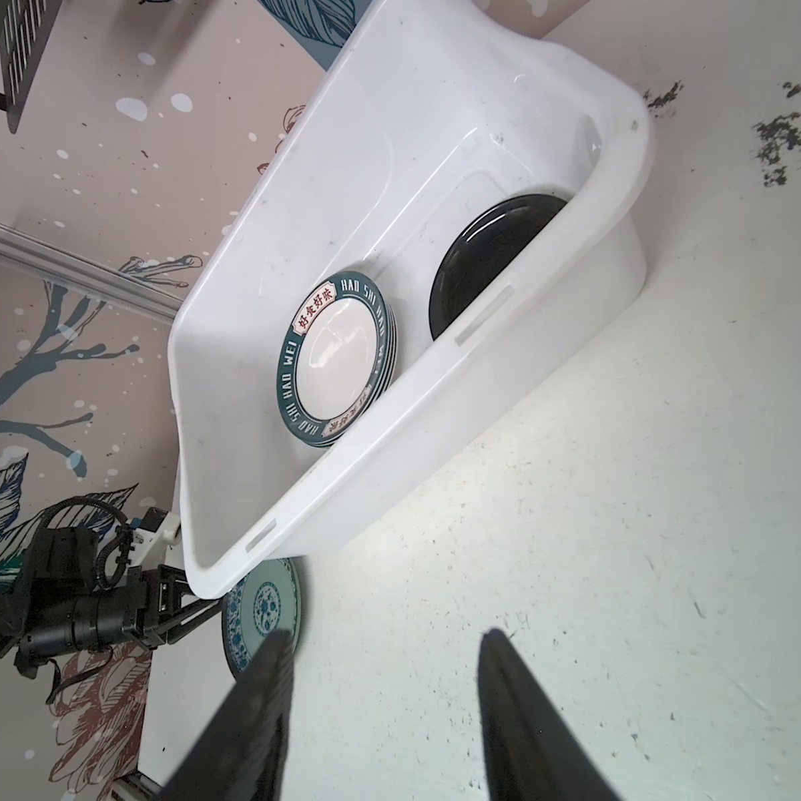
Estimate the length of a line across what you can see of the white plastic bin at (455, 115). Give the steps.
Physical span ≈ 38.9 cm
Edges: (223, 593), (567, 49)
Span in the image = √((567 - 223)² + (593 - 49)²) = 644 px
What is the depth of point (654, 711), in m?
0.263
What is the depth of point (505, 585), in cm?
34.0
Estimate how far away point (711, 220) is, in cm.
30.1
